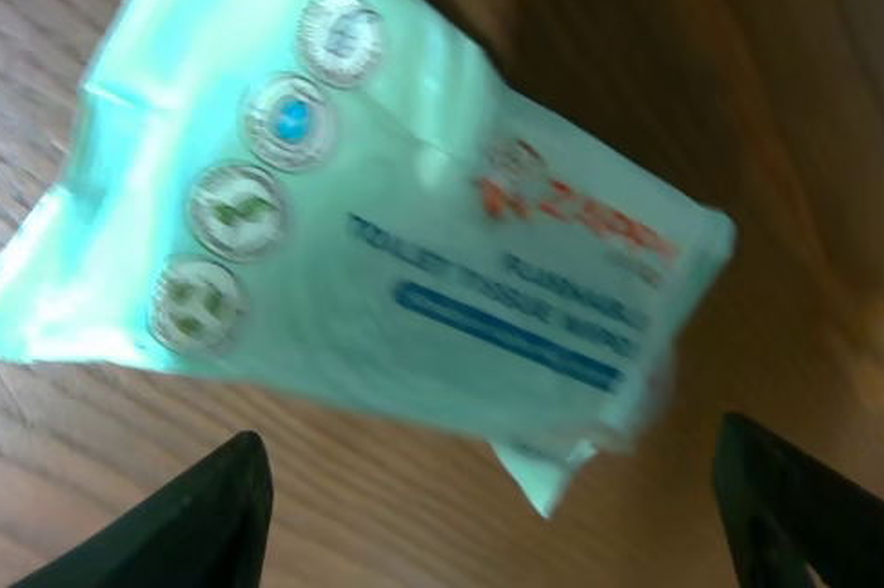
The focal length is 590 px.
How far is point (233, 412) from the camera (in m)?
0.13
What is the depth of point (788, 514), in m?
0.07
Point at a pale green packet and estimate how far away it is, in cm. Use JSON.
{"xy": [331, 227], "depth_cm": 9.3}
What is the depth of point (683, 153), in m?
0.15
